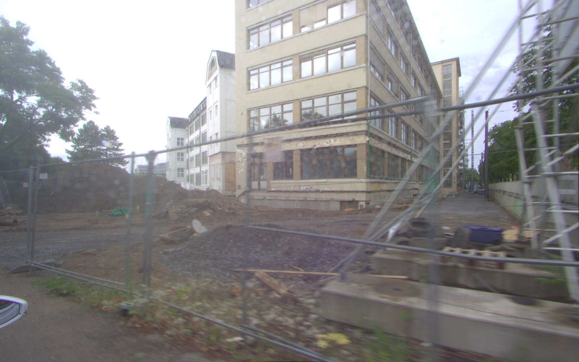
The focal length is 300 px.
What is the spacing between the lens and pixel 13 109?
17325 mm

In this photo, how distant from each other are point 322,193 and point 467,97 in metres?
21.8

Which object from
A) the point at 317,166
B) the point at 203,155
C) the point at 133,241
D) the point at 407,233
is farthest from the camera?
the point at 203,155

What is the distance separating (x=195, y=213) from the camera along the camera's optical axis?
14362mm

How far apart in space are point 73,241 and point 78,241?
1.00 feet

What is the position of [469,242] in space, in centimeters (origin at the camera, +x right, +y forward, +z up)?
(294, 485, -89)

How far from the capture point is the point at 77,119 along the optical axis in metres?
18.7

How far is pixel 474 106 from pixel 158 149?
3.43 m

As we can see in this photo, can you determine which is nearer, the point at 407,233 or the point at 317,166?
the point at 407,233

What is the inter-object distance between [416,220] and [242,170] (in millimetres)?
24607

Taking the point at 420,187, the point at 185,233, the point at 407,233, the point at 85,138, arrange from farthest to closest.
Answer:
the point at 85,138, the point at 420,187, the point at 185,233, the point at 407,233

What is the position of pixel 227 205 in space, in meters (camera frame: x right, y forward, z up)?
(-3.74, 17.80, -1.08)

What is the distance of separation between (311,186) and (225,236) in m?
18.3

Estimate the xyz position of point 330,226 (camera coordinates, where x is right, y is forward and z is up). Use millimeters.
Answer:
(1642, 11982, -1567)

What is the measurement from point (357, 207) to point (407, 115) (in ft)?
71.3

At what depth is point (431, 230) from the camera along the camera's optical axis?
17.8 feet

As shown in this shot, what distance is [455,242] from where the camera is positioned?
207 inches

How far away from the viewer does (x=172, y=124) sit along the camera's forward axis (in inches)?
3129

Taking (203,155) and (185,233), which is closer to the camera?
(185,233)

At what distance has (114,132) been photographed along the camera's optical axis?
7493cm

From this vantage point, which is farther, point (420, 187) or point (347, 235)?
point (420, 187)

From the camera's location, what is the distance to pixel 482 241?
589 centimetres

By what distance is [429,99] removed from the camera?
6.24 feet
